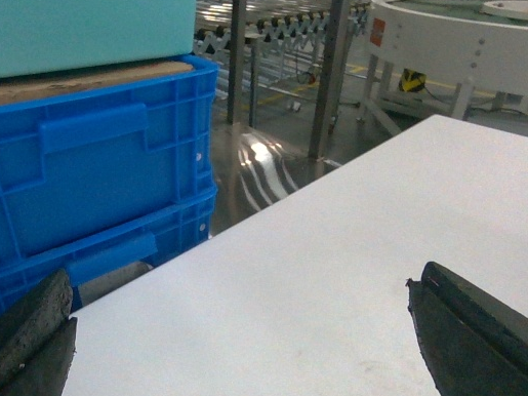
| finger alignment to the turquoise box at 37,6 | left 17.2 cm, up 2.1 cm |
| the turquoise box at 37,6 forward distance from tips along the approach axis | 35.8 cm |
